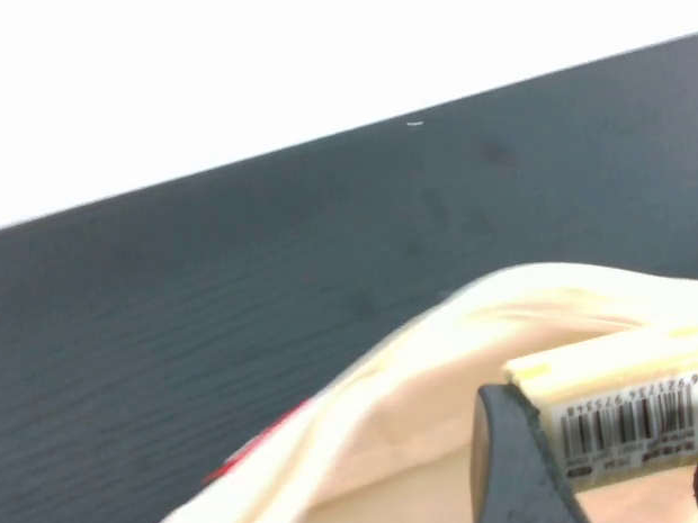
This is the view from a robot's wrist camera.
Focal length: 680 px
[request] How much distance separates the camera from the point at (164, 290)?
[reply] I'd say 24.3 centimetres.
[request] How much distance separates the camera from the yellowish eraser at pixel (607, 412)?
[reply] I'd say 10.2 centimetres.
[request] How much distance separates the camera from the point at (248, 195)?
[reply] I'd say 27.1 centimetres.
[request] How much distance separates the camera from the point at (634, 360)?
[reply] I'd say 10.4 centimetres.
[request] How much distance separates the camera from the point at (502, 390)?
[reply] I'd say 10.8 centimetres.
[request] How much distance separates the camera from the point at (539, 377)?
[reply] I'd say 10.5 centimetres.
